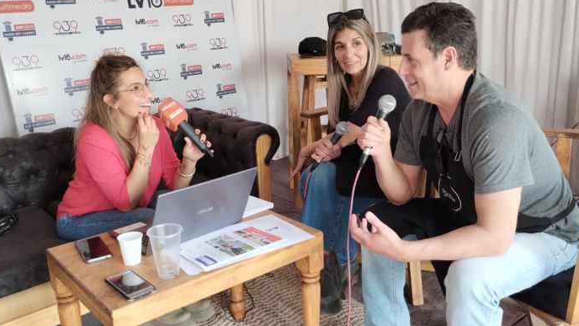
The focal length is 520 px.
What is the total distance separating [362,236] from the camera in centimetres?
150

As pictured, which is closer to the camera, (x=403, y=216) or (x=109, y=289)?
(x=109, y=289)

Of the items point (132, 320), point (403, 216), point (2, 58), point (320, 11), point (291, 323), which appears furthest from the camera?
point (320, 11)

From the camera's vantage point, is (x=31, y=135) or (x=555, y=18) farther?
(x=555, y=18)

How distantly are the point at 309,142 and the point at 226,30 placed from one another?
1.55 meters

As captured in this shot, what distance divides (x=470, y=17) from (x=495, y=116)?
0.31 metres

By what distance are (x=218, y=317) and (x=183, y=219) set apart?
0.81 metres

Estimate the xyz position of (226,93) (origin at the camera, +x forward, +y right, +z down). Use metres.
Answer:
(4.16, -0.50, -0.55)

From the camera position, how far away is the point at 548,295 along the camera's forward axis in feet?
4.68

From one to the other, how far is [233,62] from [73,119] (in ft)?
4.32

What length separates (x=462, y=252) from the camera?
1.40 m

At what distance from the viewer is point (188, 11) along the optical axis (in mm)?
3886

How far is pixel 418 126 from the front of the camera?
171 cm

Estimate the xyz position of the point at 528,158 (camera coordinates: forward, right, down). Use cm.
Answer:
(141, 65, -1)

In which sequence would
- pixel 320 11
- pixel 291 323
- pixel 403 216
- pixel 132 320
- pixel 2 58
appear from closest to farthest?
1. pixel 132 320
2. pixel 403 216
3. pixel 291 323
4. pixel 2 58
5. pixel 320 11

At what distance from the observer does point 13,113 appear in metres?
3.22

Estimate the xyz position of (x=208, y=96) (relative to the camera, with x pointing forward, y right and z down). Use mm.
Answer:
(4059, -631, -517)

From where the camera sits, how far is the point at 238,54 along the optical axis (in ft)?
13.7

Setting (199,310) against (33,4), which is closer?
(199,310)

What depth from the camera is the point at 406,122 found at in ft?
5.86

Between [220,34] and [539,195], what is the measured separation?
120 inches

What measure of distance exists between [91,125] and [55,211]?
22.6 inches

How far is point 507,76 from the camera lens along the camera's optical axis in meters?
3.62
